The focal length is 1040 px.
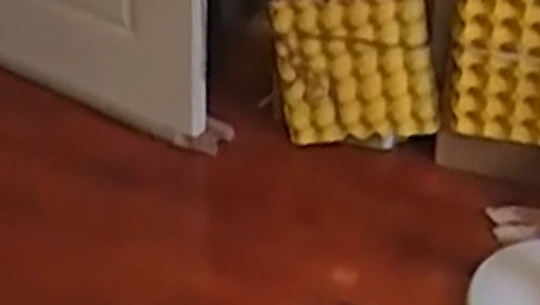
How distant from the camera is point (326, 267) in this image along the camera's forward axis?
2.053 meters

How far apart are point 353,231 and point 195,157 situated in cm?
34.6

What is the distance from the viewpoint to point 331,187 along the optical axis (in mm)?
2108

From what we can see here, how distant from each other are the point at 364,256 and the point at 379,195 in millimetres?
128

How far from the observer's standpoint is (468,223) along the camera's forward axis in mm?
1992

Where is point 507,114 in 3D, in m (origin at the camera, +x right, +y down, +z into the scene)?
(0.430, -0.069, 1.907)

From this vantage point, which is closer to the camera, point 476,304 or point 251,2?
point 476,304

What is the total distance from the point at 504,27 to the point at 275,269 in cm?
63.6

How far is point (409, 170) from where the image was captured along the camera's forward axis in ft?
6.758

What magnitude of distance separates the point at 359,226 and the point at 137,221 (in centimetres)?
43.8

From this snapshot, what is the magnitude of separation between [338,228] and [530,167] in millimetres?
386

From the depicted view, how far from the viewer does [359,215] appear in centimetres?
206.2

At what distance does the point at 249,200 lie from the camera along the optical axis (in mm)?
2101

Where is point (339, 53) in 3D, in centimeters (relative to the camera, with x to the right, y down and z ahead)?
(13.1, -18.5, 195.5)

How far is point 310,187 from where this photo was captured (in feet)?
6.941

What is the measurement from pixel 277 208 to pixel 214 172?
14.7 centimetres

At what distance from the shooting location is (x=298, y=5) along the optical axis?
197.0cm

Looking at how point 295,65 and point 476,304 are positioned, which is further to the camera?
point 295,65

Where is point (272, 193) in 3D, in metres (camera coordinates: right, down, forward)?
(0.005, 0.083, 2.105)

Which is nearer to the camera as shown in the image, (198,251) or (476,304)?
(476,304)

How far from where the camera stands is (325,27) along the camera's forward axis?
1.952 meters
